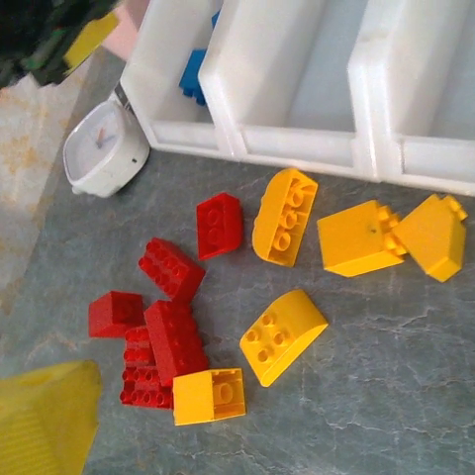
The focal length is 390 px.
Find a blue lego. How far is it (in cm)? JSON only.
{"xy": [188, 83], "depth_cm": 35.3}
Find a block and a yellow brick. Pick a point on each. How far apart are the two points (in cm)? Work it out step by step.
Block: pixel (292, 322), depth ≈ 24.7 cm
Yellow brick: pixel (210, 395), depth ≈ 25.3 cm
Offset in the image plane ≈ 7.3 cm
Depth offset = 25.3 - 24.7 = 0.6 cm
Straight-line distance = √(offset in the image plane² + depth offset²) = √(7.3² + 0.6²) = 7.3 cm
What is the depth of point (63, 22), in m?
0.192
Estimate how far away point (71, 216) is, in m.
0.495
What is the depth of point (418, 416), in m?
0.208
